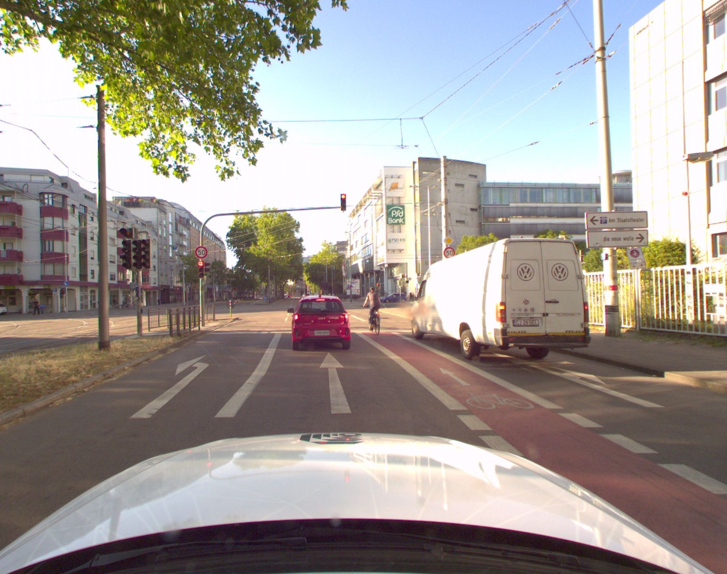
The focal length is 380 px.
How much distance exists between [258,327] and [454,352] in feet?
31.9

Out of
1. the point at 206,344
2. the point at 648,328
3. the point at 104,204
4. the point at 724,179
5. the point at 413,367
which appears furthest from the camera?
the point at 724,179

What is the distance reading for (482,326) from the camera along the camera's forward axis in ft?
27.4

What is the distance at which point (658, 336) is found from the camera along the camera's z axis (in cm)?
1153

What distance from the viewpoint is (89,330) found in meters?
17.2

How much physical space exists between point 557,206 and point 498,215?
39.4ft

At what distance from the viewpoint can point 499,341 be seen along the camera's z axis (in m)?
7.67

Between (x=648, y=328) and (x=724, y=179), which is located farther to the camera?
(x=724, y=179)

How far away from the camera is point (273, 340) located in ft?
38.6

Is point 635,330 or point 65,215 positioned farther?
point 65,215

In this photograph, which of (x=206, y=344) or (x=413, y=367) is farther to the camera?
(x=206, y=344)

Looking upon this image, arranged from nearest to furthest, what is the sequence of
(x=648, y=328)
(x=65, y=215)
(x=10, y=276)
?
(x=648, y=328) < (x=10, y=276) < (x=65, y=215)

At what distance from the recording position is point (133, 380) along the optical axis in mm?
6373

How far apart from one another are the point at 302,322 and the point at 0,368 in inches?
247

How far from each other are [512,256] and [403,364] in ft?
10.1

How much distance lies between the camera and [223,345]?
10.8 meters

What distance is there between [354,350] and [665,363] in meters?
6.40

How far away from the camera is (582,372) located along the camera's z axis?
7556 millimetres

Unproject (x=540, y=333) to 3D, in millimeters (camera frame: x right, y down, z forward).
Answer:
(3381, 910, 7736)

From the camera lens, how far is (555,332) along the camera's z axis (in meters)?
7.83

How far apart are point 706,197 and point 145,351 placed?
3414 centimetres

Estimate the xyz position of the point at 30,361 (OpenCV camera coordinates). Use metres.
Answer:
(-7.09, 1.55, 7.26)

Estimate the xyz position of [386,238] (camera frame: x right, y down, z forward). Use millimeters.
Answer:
(3877, -8991, 72401)
